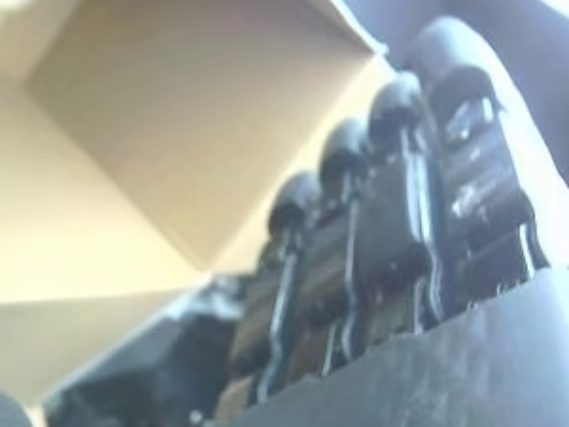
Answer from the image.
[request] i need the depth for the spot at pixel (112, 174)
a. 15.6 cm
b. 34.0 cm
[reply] b
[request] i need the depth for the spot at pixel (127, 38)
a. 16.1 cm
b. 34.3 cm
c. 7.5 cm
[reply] b
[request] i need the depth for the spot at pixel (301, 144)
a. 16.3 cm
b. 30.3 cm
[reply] b
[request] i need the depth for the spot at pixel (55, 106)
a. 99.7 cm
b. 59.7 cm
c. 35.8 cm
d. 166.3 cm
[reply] c
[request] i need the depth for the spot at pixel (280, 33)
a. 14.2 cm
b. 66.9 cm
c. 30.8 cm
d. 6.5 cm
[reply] c
